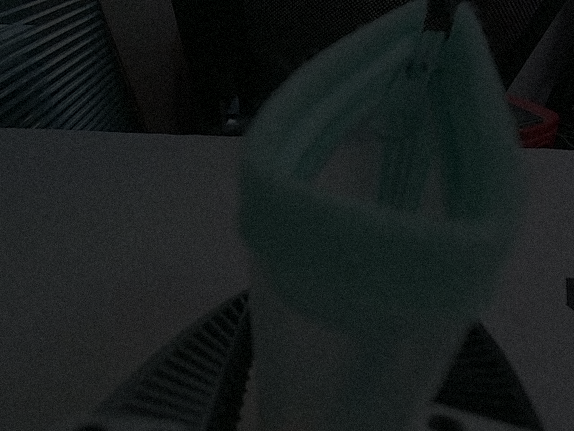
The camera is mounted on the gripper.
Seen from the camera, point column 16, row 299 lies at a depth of 29.8 cm.
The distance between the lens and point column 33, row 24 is 78.0 cm.
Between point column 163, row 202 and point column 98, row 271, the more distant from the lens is point column 163, row 202.
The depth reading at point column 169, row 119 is 123.4 cm.
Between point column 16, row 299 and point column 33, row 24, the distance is 71.0 cm.
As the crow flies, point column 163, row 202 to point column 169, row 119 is 92.0 cm.
